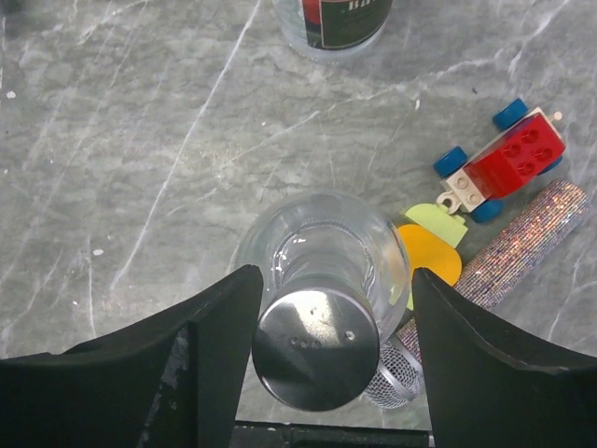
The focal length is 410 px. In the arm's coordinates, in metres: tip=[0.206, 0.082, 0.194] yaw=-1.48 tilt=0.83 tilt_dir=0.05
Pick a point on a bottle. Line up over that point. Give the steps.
Bottle: pixel (332, 28)
Where the gripper would land: (334, 273)
Offset right in the picture ≈ 0.000 m
Offset up in the picture ≈ 0.142 m
Picture right, in the arm's axes = (cos(yaw), sin(yaw)) = (cos(-1.48), sin(-1.48)) = (0.091, -0.996)
Picture up, in the arm's axes = (-sin(yaw), cos(yaw)) = (0.996, 0.091)
Move = offset right × picture right + offset up × picture up = 0.000 × (0.091, -0.996) + 0.142 × (0.996, 0.091) = (0.141, 0.013) m
Target = tip + move = (0.206, 0.082) + (0.141, 0.013) = (0.347, 0.095) m
Length of the move = √(0.141² + 0.013²) = 0.142 m
Already lined up (within 0.02 m)? 0.142 ≥ 0.02, so no
